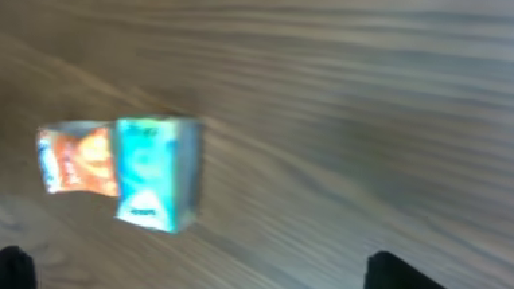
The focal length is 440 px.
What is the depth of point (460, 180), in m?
0.219
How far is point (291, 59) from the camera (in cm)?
26.1
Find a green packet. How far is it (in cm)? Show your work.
Pixel: (156, 149)
Edges: (156, 117), (156, 229)
Span in pixels = 229 - 117 = 112 px
Real span ≈ 7.3 cm
Depth = focal length * real span / span in pixels = 440 * 7.3 / 112 = 28.7 cm
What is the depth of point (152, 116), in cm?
31.6
